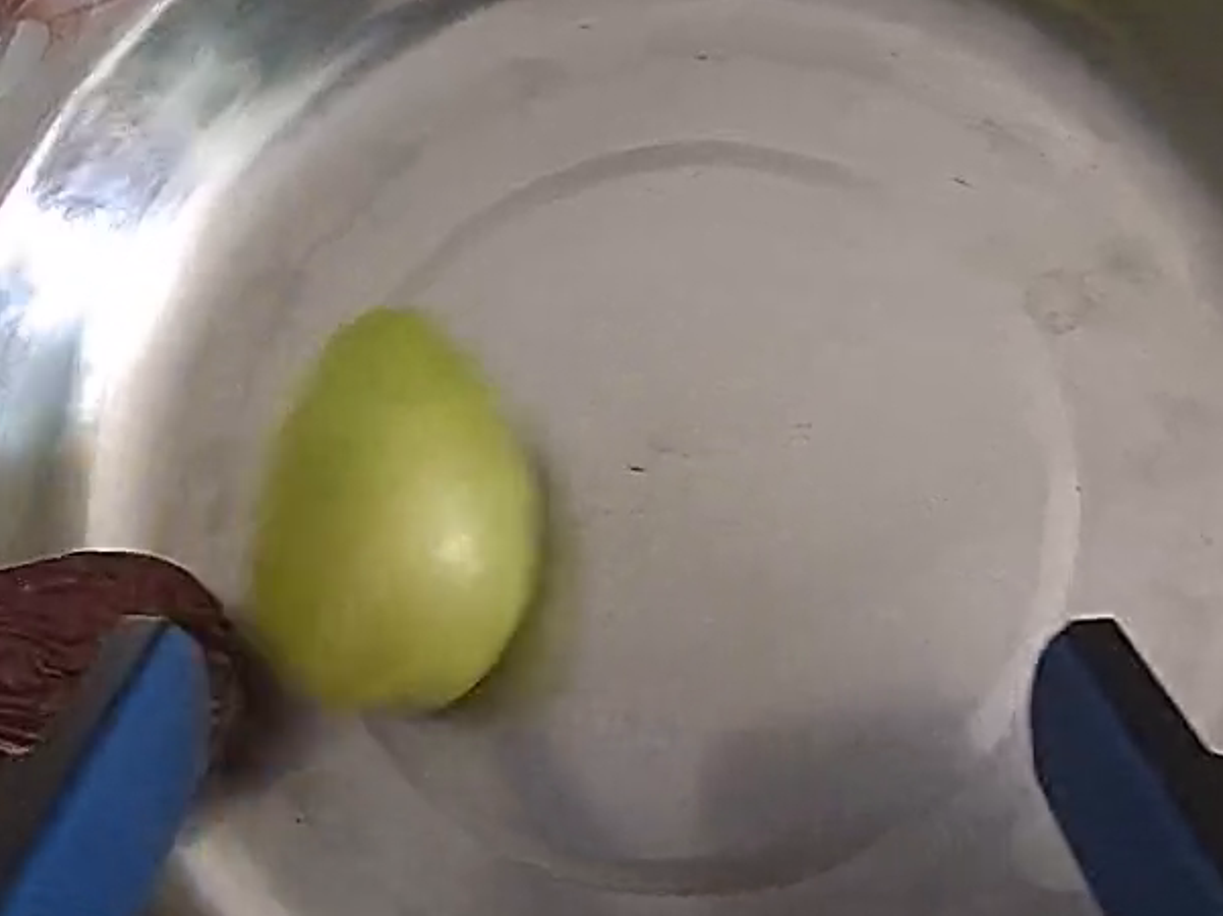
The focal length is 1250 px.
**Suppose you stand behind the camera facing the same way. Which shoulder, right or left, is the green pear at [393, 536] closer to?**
left

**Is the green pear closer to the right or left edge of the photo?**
left

